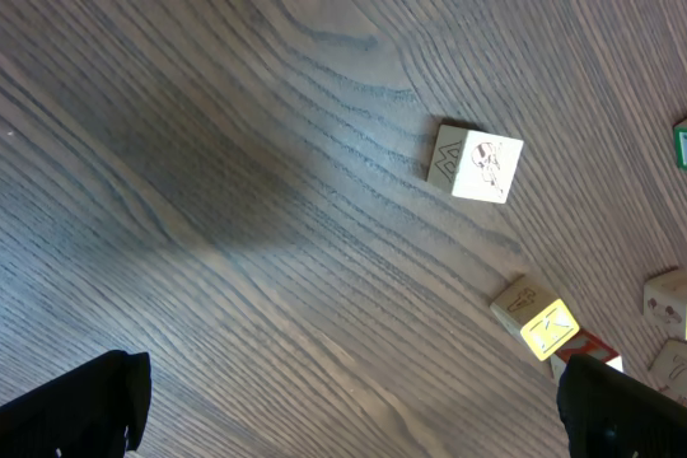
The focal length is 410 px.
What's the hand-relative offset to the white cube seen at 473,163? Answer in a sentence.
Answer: Head 6.2 cm to the right, 1.7 cm up and 11.0 cm forward.
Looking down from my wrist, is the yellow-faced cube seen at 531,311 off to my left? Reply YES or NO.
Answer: NO.
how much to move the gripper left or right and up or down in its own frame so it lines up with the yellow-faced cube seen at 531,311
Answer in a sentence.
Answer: The sideways and vertical offset from the gripper's axis to the yellow-faced cube seen at 531,311 is 10.8 cm to the right and 6.9 cm down.
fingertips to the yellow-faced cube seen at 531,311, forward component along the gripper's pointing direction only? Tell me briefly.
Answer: 11.5 cm from the fingertips.
